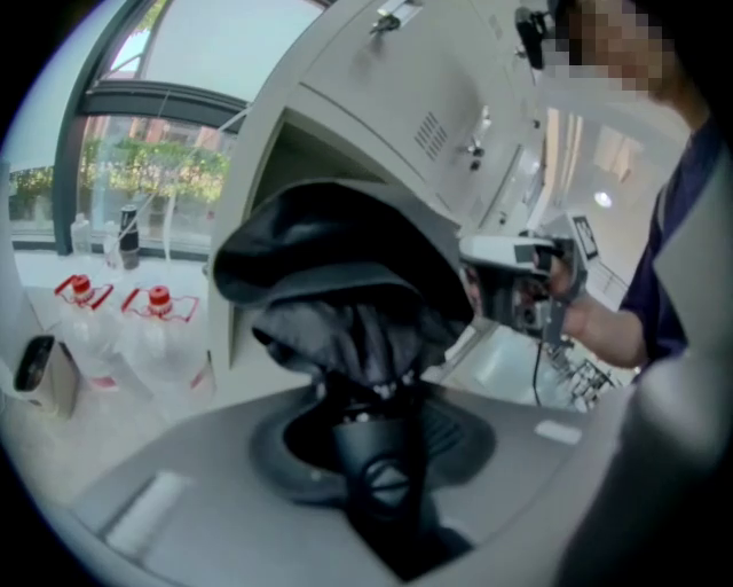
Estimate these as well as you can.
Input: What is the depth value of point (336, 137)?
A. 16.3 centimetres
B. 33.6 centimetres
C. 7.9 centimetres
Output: A
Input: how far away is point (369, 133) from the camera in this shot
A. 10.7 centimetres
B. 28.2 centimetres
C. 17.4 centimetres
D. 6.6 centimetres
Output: C
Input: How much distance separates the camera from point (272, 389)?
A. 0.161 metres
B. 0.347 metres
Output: B
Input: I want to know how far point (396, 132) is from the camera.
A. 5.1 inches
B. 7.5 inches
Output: B
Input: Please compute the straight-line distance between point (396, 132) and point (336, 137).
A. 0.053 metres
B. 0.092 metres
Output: B
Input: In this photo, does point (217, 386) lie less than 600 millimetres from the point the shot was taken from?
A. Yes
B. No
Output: A
